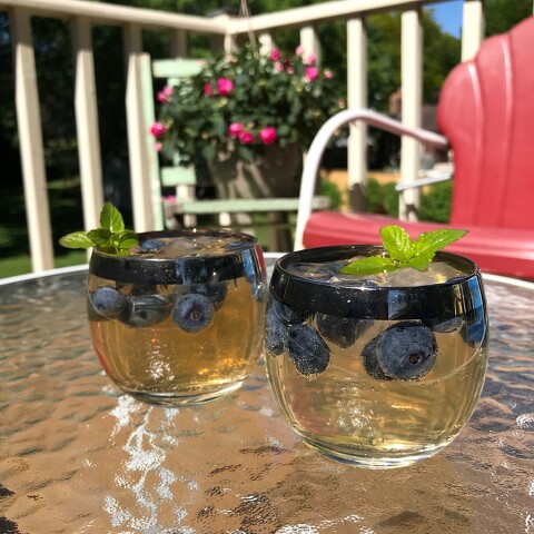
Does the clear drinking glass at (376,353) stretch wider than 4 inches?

No

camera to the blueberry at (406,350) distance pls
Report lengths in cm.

37 centimeters

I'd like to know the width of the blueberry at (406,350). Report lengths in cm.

2 centimeters

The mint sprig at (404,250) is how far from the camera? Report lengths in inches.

16 inches

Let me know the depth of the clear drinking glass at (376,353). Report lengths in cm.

37 centimeters

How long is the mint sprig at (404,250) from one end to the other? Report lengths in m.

0.05 meters

